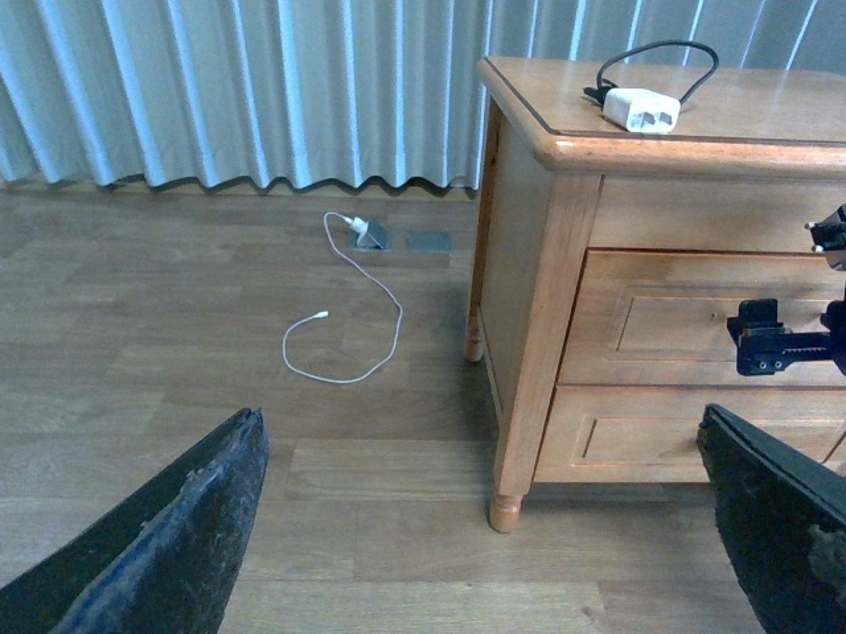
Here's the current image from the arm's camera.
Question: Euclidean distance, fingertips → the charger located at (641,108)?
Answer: Close to 357 millimetres.

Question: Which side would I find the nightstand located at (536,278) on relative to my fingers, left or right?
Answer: Right, as far as I can tell.

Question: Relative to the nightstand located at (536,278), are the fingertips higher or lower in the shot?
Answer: In the shot, the fingertips appear lower than the nightstand located at (536,278).

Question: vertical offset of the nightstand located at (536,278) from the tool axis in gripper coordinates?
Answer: Move the gripper 123 millimetres down.

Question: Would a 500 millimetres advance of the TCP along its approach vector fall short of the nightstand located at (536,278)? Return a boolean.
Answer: False

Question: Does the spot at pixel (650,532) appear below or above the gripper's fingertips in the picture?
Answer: The spot at pixel (650,532) appears below the gripper's fingertips in the picture.

